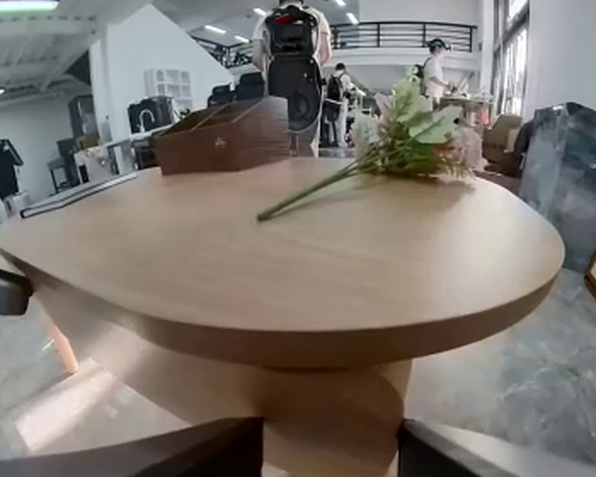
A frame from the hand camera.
1. Of the two, the point at (x=121, y=246) and the point at (x=481, y=295), which is closest to the camera?
point at (x=481, y=295)
2. How far away does the point at (x=552, y=362) sit from the point where this was shot? [cm] Number only.
44.8
3. How far off is the point at (x=164, y=120) from whoever took this picture? [cm] Number only.
367.9
4. what depth is the point at (x=329, y=225) at
[cm] Number only.
13.6
5. Which has the lower depth value, the point at (x=196, y=322) or the point at (x=103, y=287)?
point at (x=196, y=322)
6. How far does the point at (x=164, y=120) sit from the point at (x=196, y=322)? [cm] Number only.
451.0
